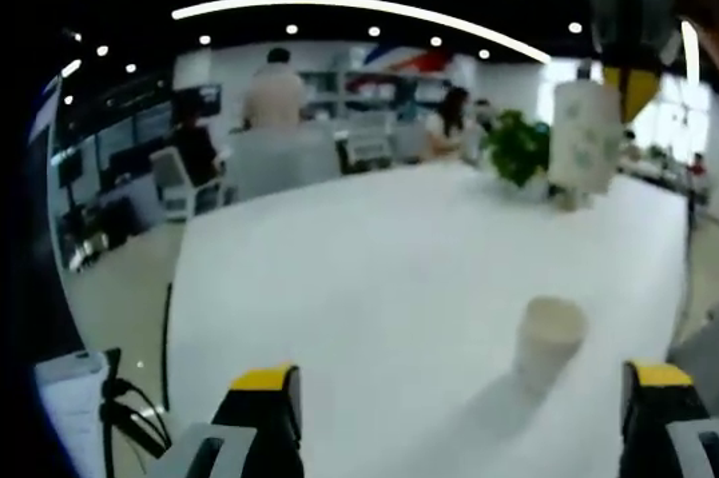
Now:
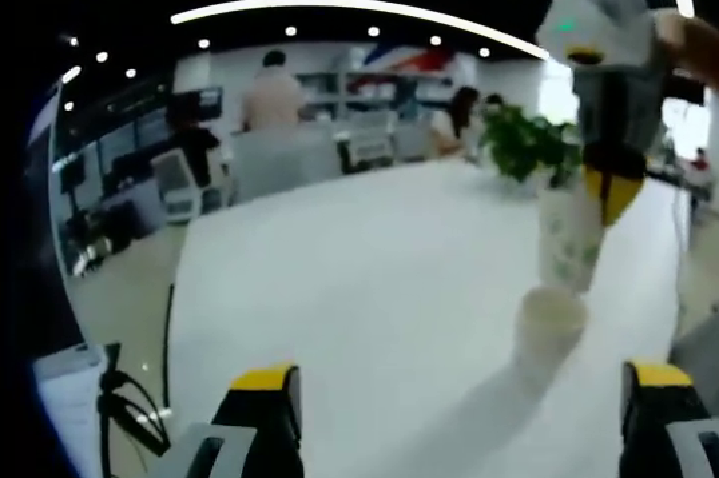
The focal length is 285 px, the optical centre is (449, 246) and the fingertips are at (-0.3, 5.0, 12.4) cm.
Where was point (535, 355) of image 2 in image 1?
[537, 363]
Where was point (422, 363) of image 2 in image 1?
[424, 369]
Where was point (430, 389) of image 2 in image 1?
[432, 394]
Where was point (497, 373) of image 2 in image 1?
[499, 379]
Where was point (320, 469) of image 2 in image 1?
[320, 470]
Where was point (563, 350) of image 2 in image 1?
[564, 358]
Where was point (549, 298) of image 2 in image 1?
[551, 306]
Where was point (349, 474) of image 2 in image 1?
[350, 476]
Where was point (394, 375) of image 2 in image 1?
[396, 379]
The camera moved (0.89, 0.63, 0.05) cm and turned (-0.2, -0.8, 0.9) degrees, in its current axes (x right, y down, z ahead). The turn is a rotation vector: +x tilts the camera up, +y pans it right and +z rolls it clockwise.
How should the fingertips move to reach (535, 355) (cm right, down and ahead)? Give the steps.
Same point in image 1: (537, 363)
Lens distortion: too large to triangulate
Estimated depth ≈ 26.0 cm
Right of the camera ≈ 8.5 cm
Down from the camera ≈ 10.9 cm
Offset = (right, down, depth) - fingertips = (8.5, 10.9, 26.0) - (-0.3, 5.0, 12.4) = (8.8, 5.9, 13.6) cm
Is that point where the fingertips would close? no
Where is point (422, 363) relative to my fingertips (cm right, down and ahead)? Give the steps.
Same point in image 1: (424, 369)
Lens distortion: small
Corrected for the turn = (424, 369) rotated by (0.2, 0.8, -0.9) degrees = (430, 368)
Shift in x = 430 - 422 = 8 px, too small to triangulate
Estimated depth ≈ 33.0 cm
Right of the camera ≈ -3.3 cm
Down from the camera ≈ 14.5 cm
Offset = (right, down, depth) - fingertips = (-3.3, 14.5, 33.0) - (-0.3, 5.0, 12.4) = (-3.0, 9.5, 20.6) cm
Is that point where the fingertips would close? no
